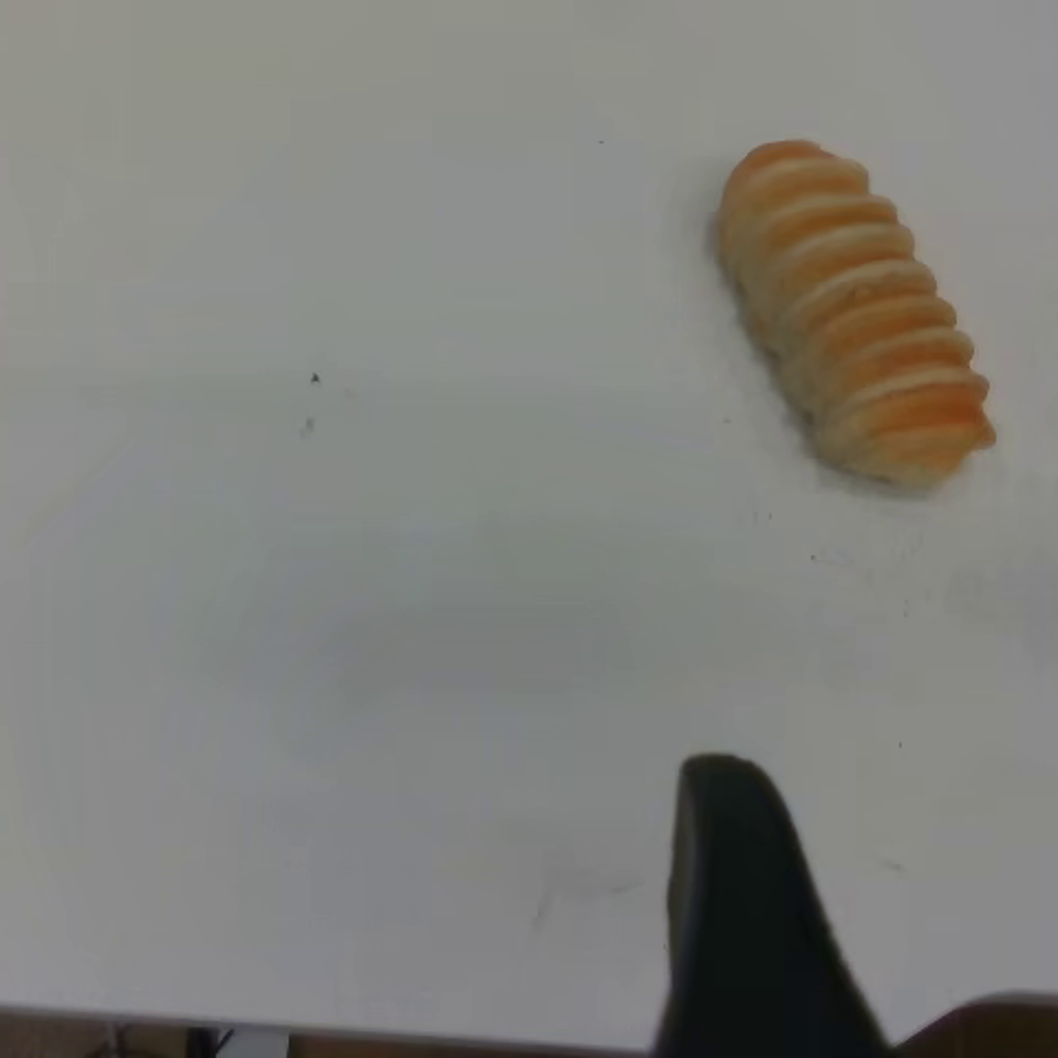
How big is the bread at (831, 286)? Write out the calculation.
Actual size ≈ 14.6 cm
Edge pixels: (756, 151), (940, 480)
Size in pixels = sqrt((940 - 756)^2 + (480 - 151)^2) = 377 px
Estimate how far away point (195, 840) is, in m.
0.426
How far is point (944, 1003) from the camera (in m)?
0.409
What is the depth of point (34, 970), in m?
0.408
